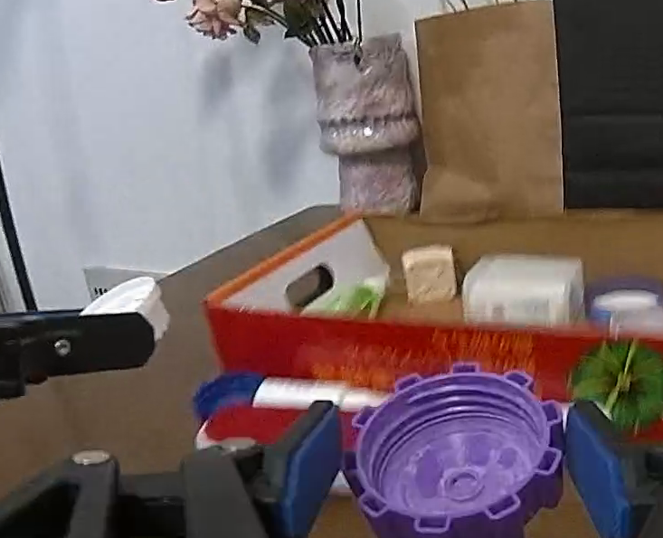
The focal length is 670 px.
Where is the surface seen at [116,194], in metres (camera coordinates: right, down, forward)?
(-0.477, -0.158, 1.424)

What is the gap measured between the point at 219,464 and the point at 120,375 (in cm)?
50.1

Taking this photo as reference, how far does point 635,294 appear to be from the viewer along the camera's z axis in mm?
505

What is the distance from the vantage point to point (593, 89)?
0.676m

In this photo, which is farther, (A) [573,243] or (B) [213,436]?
(A) [573,243]

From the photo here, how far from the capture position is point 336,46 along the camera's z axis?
2.713ft

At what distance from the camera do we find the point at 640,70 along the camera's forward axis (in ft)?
2.088

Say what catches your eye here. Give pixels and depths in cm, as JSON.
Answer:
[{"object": "purple notched cap", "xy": [454, 460], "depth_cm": 14.6}]

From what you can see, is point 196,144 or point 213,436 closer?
point 213,436

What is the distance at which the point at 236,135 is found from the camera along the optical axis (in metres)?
1.158

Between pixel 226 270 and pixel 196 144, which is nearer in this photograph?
pixel 226 270

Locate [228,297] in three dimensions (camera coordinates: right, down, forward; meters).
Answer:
(-0.077, 0.021, 0.499)

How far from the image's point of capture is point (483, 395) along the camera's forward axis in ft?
0.505

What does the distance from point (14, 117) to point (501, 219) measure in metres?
1.457

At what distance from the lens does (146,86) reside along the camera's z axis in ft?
4.121

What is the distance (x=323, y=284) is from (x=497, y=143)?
34.2cm

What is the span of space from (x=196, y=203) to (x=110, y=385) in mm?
763

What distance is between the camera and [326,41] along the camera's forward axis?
0.862m
